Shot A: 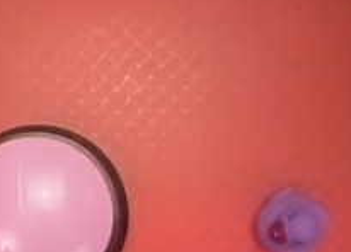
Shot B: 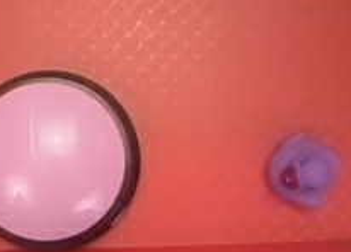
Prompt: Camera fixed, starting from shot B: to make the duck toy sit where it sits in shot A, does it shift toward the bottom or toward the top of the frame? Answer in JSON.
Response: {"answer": "toward the bottom"}

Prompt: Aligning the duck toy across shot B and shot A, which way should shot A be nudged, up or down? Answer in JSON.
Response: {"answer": "up"}

